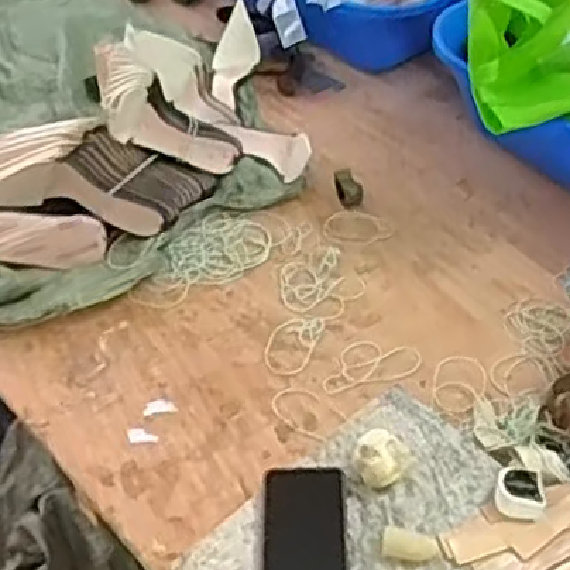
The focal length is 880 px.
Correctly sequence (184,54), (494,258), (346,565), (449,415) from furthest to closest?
(184,54), (494,258), (449,415), (346,565)

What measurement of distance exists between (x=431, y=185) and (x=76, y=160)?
495mm

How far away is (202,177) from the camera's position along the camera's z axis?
120.6 centimetres

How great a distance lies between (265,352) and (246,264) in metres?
0.151

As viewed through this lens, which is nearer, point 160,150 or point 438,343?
point 438,343

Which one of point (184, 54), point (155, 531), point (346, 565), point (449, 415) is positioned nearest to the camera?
point (346, 565)

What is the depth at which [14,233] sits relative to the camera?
108.4cm

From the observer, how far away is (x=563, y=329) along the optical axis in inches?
41.85

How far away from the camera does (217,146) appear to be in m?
1.206

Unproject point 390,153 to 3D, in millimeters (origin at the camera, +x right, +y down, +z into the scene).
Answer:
(160, -201, 1323)

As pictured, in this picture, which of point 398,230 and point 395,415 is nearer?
point 395,415

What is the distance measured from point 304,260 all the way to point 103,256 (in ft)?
0.827

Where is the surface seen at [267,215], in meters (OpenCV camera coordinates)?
(-0.024, -0.095, 1.200)

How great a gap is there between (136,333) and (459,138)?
59.6cm

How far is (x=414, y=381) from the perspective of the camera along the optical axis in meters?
1.027

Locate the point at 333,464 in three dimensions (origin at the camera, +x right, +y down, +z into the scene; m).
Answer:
(0.049, 0.176, 0.877)

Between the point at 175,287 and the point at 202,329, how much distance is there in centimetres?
7.5

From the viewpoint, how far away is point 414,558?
804 millimetres

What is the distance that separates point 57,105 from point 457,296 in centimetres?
67.7

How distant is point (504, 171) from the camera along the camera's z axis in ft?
4.152

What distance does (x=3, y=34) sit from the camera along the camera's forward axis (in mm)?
1491

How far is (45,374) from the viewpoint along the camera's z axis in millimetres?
1017

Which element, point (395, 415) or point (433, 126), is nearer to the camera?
point (395, 415)
